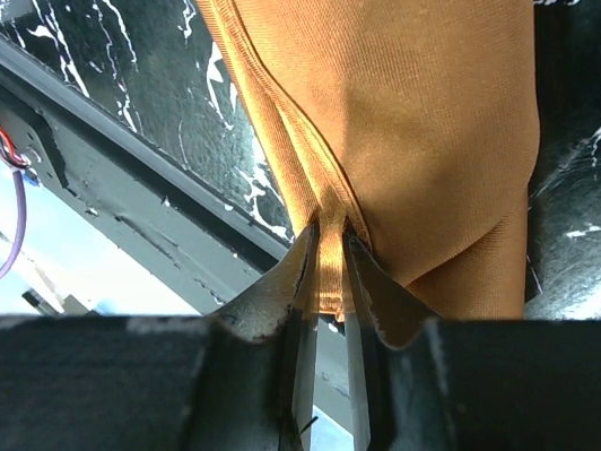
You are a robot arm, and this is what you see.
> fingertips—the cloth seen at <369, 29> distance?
Something like 8.0 cm.
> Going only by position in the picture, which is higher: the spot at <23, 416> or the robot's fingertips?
The robot's fingertips are higher in the picture.
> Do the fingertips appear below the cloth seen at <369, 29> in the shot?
Yes.
